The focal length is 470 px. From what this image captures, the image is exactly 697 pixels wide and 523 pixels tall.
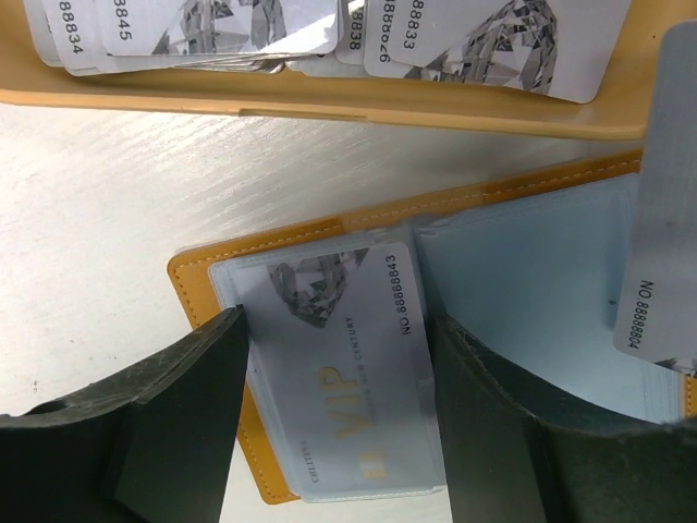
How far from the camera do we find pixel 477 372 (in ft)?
0.302

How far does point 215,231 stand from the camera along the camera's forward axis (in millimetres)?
149

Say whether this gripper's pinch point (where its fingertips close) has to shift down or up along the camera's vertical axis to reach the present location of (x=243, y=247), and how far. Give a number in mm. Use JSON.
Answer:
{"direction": "up", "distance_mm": 23}

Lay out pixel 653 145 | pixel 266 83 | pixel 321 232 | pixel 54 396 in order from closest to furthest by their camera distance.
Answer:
pixel 653 145 → pixel 266 83 → pixel 321 232 → pixel 54 396

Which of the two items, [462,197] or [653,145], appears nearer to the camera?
[653,145]

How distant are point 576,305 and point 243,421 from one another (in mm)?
123

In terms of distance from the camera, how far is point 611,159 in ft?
0.431

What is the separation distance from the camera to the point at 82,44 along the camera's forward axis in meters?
0.113

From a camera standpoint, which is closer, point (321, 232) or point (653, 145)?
point (653, 145)

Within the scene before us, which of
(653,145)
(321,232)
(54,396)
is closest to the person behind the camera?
(653,145)

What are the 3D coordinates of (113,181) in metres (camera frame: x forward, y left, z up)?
(0.146, 0.072, 0.025)

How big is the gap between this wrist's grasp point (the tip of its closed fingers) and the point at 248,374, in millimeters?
37

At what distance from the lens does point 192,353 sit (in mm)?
103

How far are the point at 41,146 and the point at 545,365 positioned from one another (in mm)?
169

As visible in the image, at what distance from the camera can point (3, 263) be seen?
0.160 m

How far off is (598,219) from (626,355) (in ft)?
0.151

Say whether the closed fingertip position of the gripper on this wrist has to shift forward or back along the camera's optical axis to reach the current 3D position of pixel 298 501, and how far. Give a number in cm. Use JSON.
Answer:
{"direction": "forward", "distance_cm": 4.2}

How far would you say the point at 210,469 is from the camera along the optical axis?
0.347 ft

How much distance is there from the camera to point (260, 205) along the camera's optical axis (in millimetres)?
145

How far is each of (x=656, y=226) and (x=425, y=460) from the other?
10.3 centimetres

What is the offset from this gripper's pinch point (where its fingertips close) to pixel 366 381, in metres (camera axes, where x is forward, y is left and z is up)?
(0.001, -0.008, -0.020)

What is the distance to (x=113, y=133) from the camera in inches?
5.53

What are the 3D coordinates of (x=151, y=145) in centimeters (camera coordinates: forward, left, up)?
(14.1, 5.8, 3.4)

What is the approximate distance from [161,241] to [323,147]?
0.200ft

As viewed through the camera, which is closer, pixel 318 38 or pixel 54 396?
pixel 318 38

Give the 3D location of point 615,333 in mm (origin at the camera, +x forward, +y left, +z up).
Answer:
(135, -78, -21)

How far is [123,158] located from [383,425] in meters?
0.118
